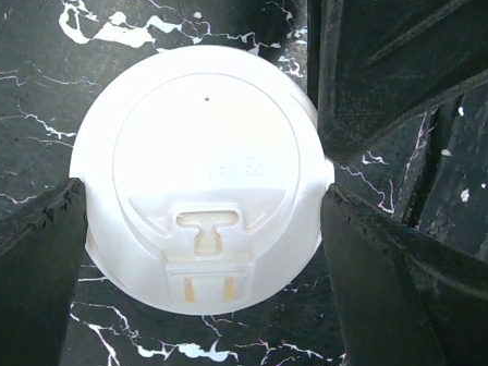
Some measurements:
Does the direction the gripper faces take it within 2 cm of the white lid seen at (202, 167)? Yep.
